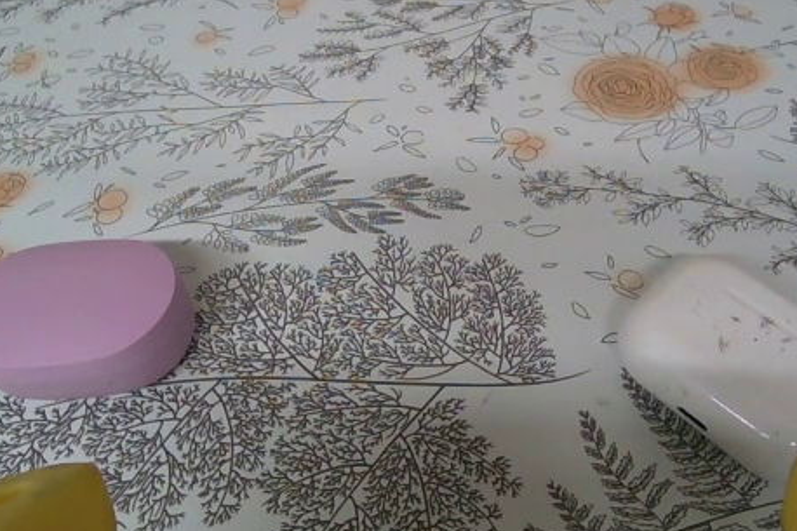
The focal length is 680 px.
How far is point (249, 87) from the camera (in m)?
0.272
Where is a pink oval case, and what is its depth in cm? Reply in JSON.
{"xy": [70, 321], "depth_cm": 17.3}
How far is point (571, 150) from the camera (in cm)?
24.1
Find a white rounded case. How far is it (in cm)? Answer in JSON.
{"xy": [749, 364], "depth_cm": 16.4}
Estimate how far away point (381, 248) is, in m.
0.216
